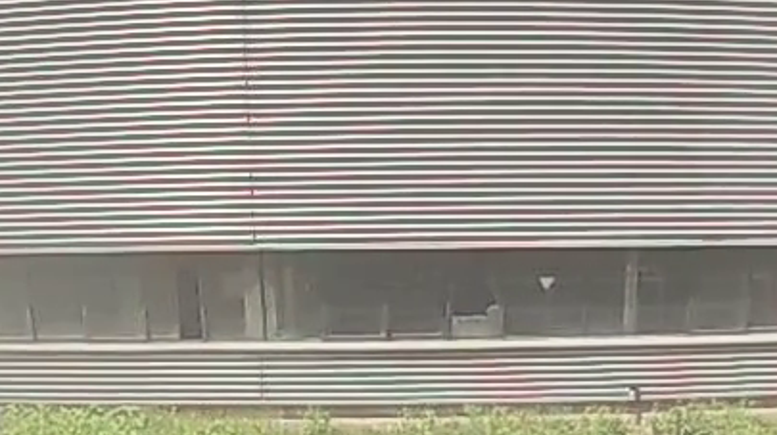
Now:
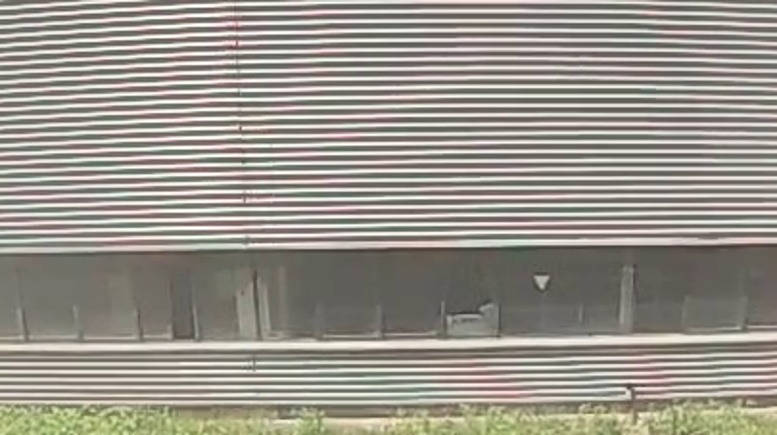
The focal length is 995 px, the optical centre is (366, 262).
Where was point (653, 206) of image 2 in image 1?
[662, 186]
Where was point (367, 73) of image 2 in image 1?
[408, 66]
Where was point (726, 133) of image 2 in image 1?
[727, 120]
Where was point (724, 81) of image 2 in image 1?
[725, 74]
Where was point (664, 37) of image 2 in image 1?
[672, 34]
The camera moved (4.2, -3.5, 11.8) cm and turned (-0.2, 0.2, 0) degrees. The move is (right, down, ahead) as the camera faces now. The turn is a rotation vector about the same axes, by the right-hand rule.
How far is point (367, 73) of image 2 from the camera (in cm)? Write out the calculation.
Match in image 1: (408, 66)
Lens distortion: small
Without the rotation = (408, 66) rotated by (0.2, -0.2, 0) degrees = (405, 62)
Shift in x = 405 − 367 = 38 px
Pixels from centre = 405 − 366 = 39 px
Depth = (focal length × move right − pixels from centre × move ahead) ÷ shift = (995 × 4.2 − 39 × 11.8) ÷ 38 = (4179 − 460.2) ÷ 38 = 3718.8 ÷ 38 = 97.9 cm
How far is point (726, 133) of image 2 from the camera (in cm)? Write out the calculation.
Match in image 1: (727, 120)
Lens distortion: too large to triangulate
Depth by eye ≈ 100.9 cm
